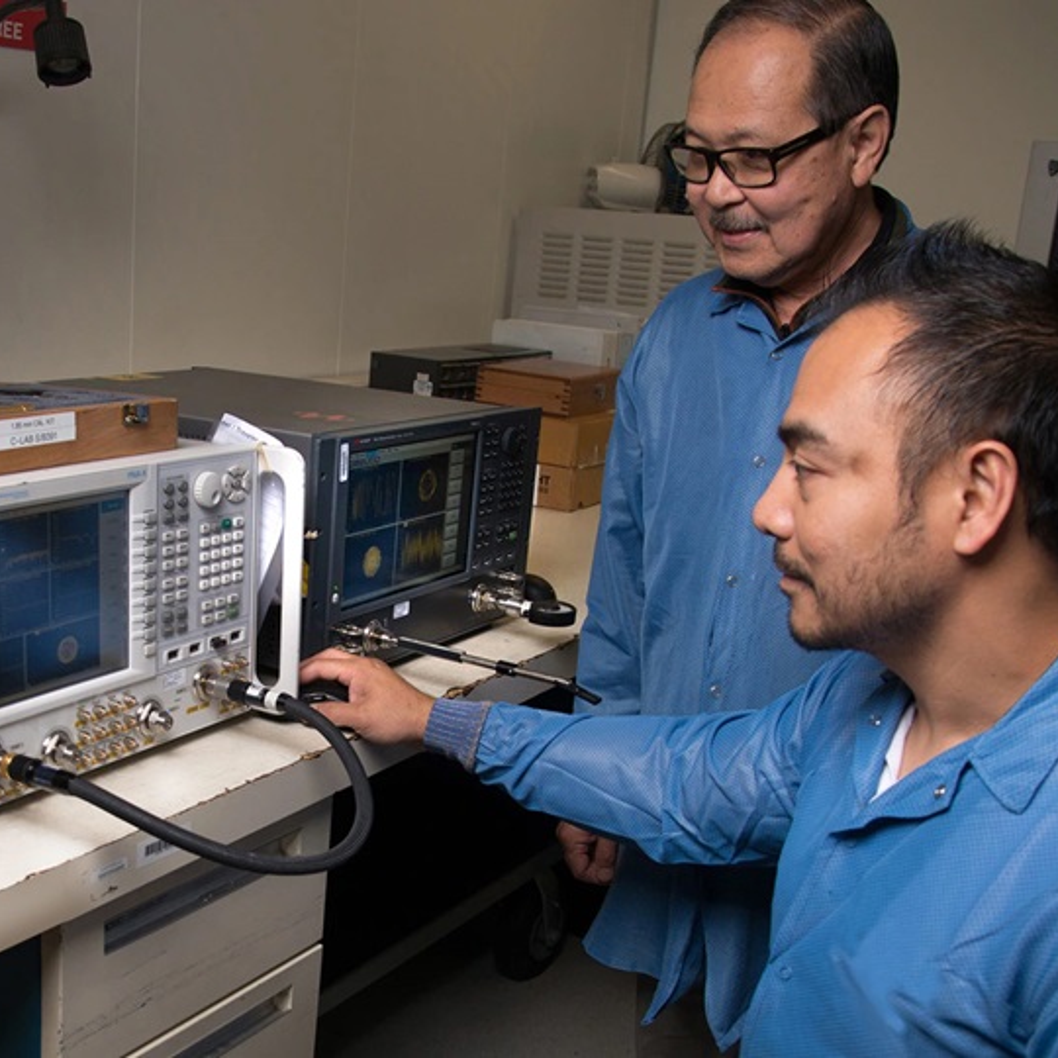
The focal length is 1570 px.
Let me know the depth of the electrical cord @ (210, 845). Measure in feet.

3.6 ft.

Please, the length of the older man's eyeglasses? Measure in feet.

0.5 ft.

